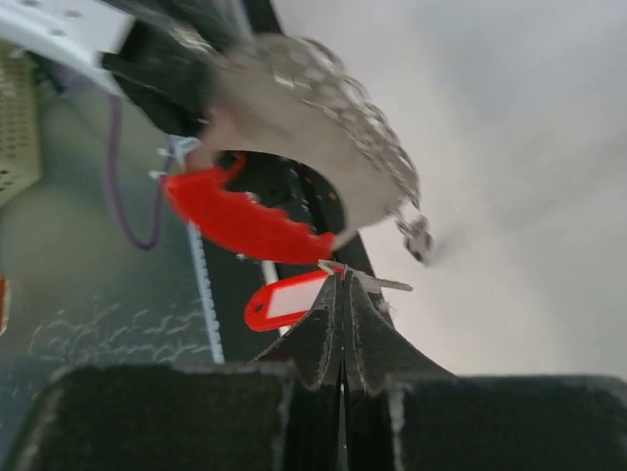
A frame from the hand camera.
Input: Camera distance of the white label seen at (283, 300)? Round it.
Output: 0.17 meters or so.
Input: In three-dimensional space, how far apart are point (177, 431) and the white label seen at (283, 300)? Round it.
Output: Roughly 0.14 meters.
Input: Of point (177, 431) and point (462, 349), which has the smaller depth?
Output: I'd say point (177, 431).
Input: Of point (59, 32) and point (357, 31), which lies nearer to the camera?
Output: The closer one is point (59, 32).
